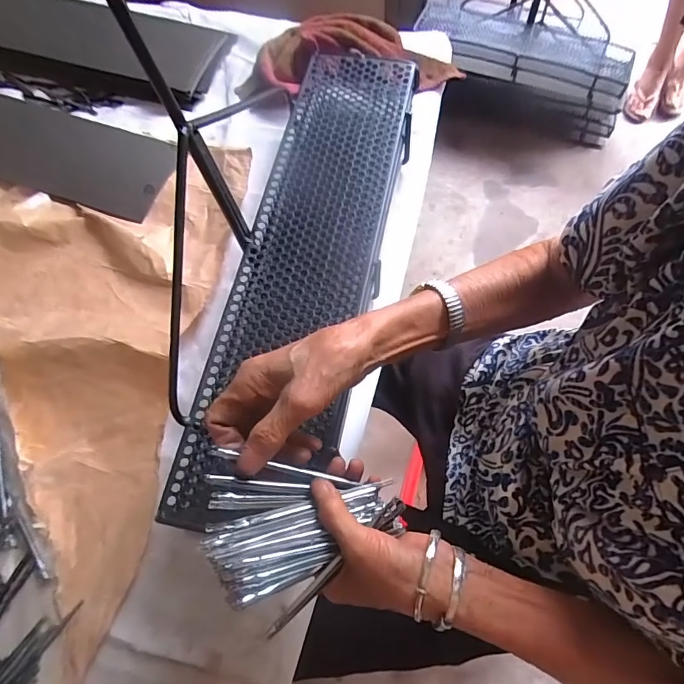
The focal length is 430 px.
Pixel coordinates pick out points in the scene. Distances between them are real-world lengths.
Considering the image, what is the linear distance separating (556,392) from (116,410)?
0.48 metres

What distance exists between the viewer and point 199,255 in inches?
23.89

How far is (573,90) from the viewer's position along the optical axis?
1320 mm

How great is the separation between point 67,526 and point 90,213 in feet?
1.38

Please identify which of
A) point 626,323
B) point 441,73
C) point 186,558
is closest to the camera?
point 626,323

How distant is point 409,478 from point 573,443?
28.27 inches

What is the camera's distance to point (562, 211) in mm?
1364

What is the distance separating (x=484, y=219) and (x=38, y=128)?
45.43 inches

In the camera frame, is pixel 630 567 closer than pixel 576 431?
Yes

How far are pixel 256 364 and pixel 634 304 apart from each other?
250mm

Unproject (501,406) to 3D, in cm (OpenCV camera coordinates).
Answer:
(18.5, 7.5, 48.4)

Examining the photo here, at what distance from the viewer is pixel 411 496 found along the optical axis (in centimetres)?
95.4

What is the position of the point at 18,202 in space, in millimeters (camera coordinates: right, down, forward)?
(-465, -198, 677)

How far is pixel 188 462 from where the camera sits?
1.360ft

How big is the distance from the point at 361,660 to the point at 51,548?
1.219 ft

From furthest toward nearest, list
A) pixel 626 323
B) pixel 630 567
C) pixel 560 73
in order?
1. pixel 560 73
2. pixel 626 323
3. pixel 630 567

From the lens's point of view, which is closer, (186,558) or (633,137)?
(186,558)

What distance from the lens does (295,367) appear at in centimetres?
30.6

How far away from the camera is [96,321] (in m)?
0.57

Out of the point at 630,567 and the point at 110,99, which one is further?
the point at 110,99

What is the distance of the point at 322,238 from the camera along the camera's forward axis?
19.96 inches

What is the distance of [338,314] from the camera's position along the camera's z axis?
0.48 m

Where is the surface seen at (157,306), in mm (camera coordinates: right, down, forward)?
(-230, -42, 565)
